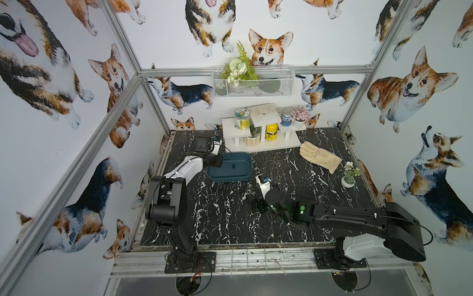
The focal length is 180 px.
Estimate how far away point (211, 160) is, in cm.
82.6
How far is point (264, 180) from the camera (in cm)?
67.1
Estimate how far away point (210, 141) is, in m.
0.804
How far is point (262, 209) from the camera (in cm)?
69.3
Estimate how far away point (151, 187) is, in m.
0.498
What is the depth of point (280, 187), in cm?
97.1
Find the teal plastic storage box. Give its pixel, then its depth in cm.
(238, 167), 105.4 cm
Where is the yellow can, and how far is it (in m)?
(272, 129), 1.095 m
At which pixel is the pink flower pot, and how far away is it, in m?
(299, 116), 0.946 m
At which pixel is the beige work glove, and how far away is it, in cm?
(325, 159), 108.4 cm
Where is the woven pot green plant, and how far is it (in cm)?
(254, 140), 108.1 cm
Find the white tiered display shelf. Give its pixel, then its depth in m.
(266, 130), 1.098 m
